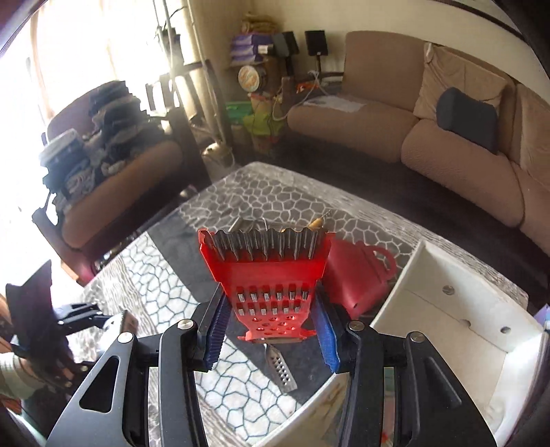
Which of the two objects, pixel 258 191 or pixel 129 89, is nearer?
pixel 258 191

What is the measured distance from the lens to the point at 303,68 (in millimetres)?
1339

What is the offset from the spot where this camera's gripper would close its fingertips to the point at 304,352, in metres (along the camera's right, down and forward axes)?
(0.046, 0.134, 0.124)

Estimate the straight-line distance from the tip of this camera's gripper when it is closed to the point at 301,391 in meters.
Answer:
0.200

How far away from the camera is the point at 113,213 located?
73.7cm

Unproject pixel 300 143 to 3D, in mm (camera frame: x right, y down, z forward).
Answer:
(157, -440, 1039)

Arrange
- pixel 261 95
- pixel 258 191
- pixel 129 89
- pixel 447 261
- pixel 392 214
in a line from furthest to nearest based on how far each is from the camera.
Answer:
pixel 261 95 → pixel 129 89 → pixel 258 191 → pixel 392 214 → pixel 447 261

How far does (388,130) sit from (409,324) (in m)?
0.798

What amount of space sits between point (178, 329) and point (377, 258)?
0.971 ft

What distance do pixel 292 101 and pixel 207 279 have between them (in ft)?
3.306

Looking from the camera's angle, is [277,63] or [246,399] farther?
[277,63]

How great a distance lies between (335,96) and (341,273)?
117.6 centimetres

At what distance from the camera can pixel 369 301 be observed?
9.24 inches

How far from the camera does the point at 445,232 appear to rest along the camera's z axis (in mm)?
667

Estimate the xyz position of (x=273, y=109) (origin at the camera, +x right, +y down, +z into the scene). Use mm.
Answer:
(17, -709, 1122)

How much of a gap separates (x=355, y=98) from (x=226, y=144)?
867 millimetres

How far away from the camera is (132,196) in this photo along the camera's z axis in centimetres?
78.0

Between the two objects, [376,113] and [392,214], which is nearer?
[392,214]

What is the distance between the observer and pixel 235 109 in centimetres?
144.0

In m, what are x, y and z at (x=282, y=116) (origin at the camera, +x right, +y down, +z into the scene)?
(0.070, -0.629, 1.079)

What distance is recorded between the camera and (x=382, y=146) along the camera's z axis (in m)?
0.731

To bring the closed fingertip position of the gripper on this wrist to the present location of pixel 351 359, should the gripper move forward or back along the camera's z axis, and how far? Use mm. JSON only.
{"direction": "back", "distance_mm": 65}

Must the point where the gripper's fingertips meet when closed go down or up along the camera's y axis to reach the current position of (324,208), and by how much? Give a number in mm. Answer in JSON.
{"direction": "up", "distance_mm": 79}

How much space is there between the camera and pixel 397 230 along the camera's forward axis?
1.198ft

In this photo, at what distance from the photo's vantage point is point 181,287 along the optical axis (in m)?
0.354

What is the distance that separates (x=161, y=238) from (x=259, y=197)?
0.254 metres

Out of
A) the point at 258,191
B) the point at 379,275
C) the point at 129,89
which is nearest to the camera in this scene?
the point at 379,275
